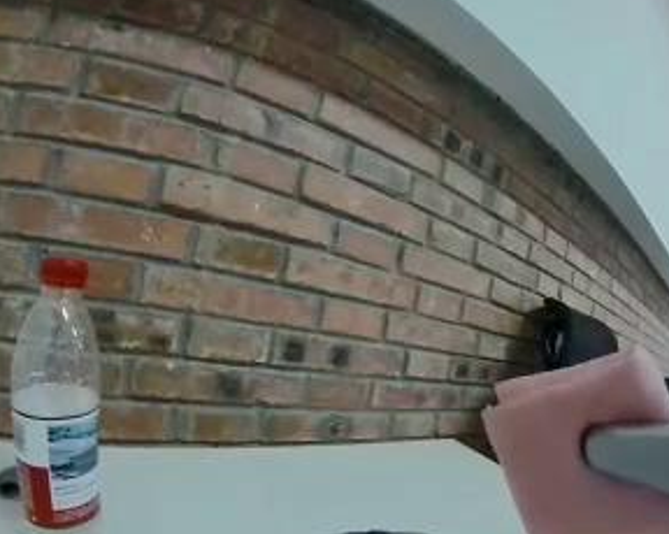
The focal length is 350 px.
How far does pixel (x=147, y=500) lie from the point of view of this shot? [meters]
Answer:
Approximately 0.277 m
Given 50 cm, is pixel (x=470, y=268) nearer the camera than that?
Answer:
Nope
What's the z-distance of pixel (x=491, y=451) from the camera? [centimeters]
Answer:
Approximately 71.7 cm
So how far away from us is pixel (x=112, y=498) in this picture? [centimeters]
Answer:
Approximately 26.6 cm
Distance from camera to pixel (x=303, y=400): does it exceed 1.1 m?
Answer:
Nope
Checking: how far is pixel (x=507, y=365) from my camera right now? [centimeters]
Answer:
Approximately 72.9 cm
